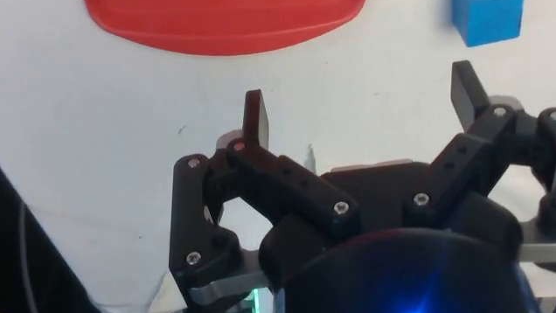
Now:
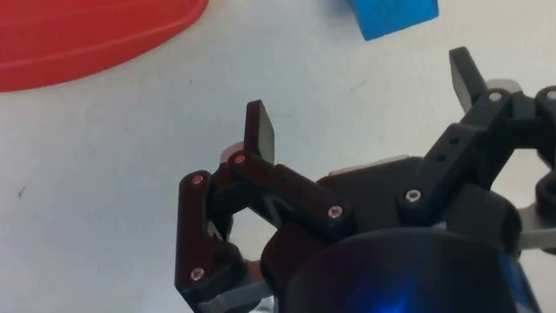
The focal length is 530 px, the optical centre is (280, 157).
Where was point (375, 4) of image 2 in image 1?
[479, 24]
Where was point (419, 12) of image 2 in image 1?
[506, 33]
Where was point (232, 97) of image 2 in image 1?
[353, 77]
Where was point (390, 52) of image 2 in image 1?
[472, 57]
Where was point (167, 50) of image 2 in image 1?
[319, 39]
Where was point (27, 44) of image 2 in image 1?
[236, 25]
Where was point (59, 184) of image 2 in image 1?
[213, 127]
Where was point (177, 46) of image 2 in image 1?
[326, 37]
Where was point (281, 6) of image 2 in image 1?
[405, 17]
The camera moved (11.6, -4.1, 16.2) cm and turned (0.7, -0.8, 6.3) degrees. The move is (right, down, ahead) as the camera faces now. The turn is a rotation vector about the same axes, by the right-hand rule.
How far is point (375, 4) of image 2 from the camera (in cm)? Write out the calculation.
Match in image 1: (479, 24)
Lens distortion: small
With the camera's turn undone = (479, 24) rotated by (-0.7, 0.8, -6.3) degrees = (471, 9)
Parallax in x = 471 - 375 = 96 px
Pixels from centre = 471 - 280 = 191 px
Depth = (focal length · move right - pixels from centre · move ahead) / parallax = (530 · 11.6 - 191 · 16.2) / 96 = (6148 - 3094.2) / 96 = 3053.8 / 96 = 31.8 cm
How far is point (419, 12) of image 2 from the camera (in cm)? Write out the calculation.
Match in image 1: (506, 33)
Lens distortion: small
With the camera's turn undone = (506, 33) rotated by (-0.7, 0.8, -6.3) degrees = (499, 15)
Parallax in x = 499 - 419 = 80 px
Pixels from centre = 499 - 280 = 219 px
Depth = (focal length · move right - pixels from centre · move ahead) / parallax = (530 · 11.6 - 219 · 16.2) / 80 = (6148 - 3547.8) / 80 = 2600.2 / 80 = 32.5 cm
